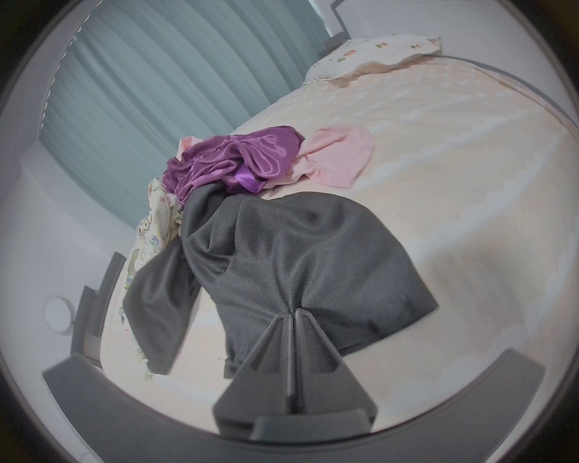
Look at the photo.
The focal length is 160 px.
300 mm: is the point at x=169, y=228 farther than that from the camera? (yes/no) no
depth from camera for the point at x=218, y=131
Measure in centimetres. 119.9 cm
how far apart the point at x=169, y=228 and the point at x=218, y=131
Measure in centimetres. 145.4 cm
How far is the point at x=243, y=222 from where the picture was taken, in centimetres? 11.5 cm
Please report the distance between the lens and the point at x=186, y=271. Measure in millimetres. 166 mm
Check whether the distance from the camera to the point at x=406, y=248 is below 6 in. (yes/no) yes
